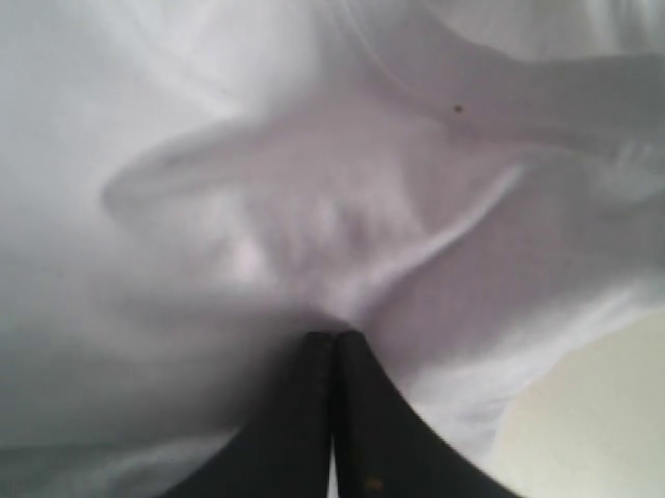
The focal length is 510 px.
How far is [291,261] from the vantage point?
0.116m

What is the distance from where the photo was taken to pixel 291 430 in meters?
0.077

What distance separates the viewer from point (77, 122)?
0.330 ft

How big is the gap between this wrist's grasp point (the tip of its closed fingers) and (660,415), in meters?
0.120

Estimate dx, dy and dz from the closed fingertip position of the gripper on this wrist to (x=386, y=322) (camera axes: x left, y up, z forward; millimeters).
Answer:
(-12, 11, 5)

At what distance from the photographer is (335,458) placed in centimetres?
10.8

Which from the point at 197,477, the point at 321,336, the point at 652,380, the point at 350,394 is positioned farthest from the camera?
the point at 652,380

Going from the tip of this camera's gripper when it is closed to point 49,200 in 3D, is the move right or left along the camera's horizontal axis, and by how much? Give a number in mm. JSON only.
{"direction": "left", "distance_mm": 55}

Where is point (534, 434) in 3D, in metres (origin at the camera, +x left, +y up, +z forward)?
(-0.058, -0.058, 0.147)

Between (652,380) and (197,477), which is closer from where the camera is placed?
(197,477)

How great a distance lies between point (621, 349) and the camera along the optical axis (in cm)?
16.4

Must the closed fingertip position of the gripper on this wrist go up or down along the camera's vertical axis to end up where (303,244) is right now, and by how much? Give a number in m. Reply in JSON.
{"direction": "up", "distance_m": 0.030}

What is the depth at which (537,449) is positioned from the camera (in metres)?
0.147

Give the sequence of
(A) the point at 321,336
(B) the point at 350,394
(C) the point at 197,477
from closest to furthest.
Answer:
(C) the point at 197,477
(B) the point at 350,394
(A) the point at 321,336

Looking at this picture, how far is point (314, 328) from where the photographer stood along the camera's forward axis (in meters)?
0.119

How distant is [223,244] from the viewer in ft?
0.364

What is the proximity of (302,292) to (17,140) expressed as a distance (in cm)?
6.4

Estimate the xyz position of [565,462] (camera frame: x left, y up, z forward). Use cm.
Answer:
(-6.8, -6.8, 15.0)

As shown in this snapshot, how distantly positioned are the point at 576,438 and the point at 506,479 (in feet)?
0.091

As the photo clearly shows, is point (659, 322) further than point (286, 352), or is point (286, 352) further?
point (659, 322)

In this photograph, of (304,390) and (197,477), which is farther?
(304,390)

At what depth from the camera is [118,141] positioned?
104 millimetres

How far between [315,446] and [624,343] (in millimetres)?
132

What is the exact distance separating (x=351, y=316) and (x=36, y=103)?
7.9cm

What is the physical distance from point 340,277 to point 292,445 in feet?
0.171

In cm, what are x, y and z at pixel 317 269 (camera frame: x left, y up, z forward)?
(0.3, -0.9, 11.8)
